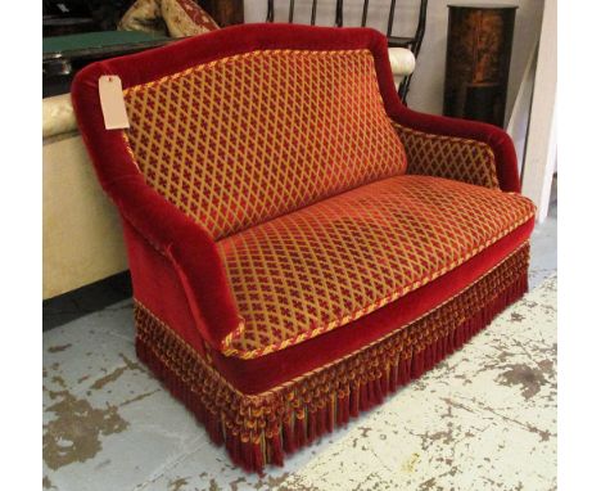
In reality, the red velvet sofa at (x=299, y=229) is 4.1 ft wide.
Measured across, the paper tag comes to 0.2 ft.
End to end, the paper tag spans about 0.5 ft.
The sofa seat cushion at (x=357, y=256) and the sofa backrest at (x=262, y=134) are 1.7 ft apart.
